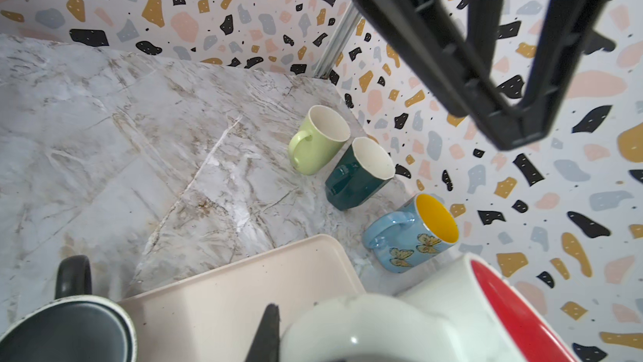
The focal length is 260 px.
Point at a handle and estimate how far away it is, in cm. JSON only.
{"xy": [394, 218], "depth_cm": 37.9}
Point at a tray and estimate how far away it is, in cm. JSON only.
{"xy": [196, 318], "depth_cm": 28.3}
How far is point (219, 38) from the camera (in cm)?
61.7
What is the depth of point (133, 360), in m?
0.17
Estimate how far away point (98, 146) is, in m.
0.35
